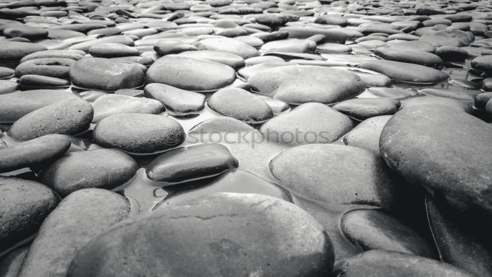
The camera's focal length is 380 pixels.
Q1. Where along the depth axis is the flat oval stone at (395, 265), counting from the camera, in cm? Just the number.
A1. 31.4

